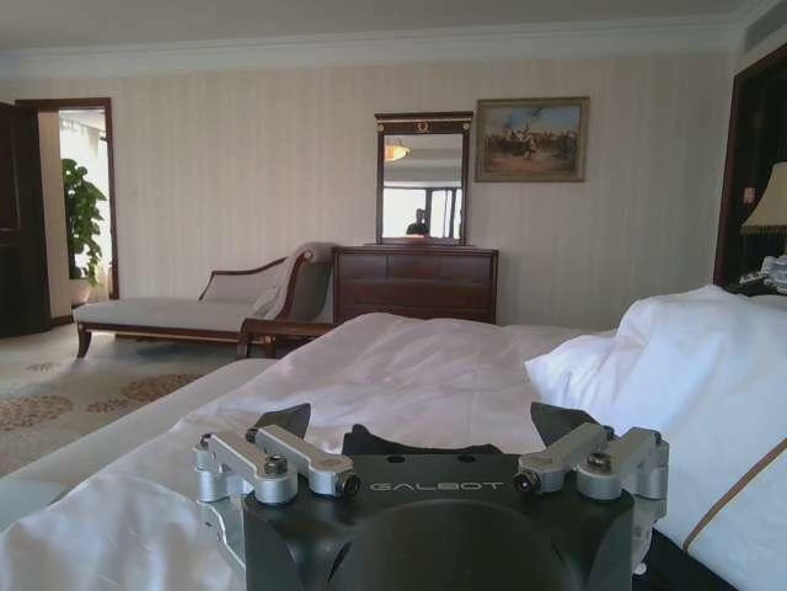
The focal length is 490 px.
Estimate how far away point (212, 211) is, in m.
3.846
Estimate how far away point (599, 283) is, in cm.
348.0
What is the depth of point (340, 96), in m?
3.606
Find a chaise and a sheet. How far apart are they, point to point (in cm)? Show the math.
Chaise: at (283, 292), depth ≈ 314.7 cm
Sheet: at (435, 382), depth ≈ 101.6 cm
Gap in the image plane ≈ 84.1 cm
Depth gap = 314.7 − 101.6 = 213.1 cm
Total distance = √(gap in the image plane² + depth gap²) = √(84.1² + 213.1²) = 229.1 cm
